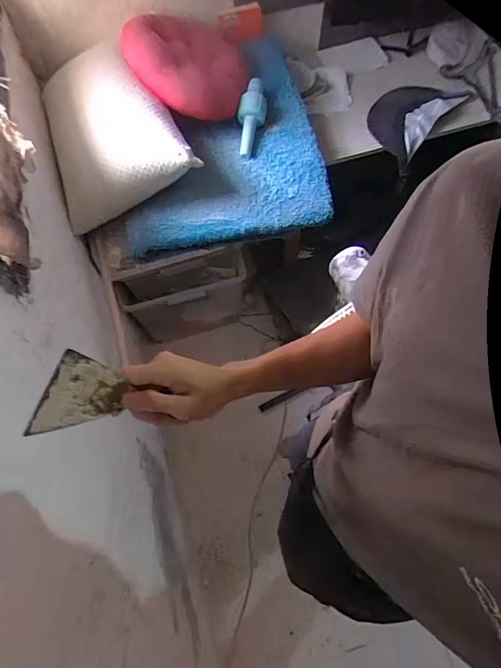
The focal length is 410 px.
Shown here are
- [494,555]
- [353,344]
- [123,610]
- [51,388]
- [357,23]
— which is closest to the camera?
[494,555]

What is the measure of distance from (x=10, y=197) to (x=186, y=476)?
0.996 metres

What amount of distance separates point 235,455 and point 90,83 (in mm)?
1180

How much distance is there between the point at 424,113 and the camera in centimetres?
123.2

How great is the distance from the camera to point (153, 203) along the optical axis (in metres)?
1.105

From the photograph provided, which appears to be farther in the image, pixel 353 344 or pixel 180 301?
pixel 180 301

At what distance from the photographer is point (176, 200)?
110.1 cm

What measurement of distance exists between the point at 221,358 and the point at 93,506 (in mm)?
857

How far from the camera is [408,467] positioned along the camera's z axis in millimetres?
331

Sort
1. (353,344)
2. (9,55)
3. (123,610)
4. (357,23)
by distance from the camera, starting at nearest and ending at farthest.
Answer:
1. (353,344)
2. (123,610)
3. (9,55)
4. (357,23)

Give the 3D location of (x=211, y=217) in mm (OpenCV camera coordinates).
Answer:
(-103, -311, 1086)

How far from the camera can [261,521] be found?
1392 mm

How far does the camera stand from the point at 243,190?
112.4 cm

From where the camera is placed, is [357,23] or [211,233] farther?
[357,23]

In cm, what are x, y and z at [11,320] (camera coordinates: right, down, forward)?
(-35.0, -1.9, 59.6)

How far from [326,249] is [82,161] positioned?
3.371ft

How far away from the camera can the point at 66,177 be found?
1140mm

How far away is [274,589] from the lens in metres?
1.296

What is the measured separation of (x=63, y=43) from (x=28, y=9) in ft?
0.459

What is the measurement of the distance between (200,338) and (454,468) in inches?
54.89

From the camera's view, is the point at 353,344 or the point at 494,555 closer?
the point at 494,555

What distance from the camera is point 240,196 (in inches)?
44.03

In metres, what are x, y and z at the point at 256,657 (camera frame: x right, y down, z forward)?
(0.018, 0.926, 1.167)
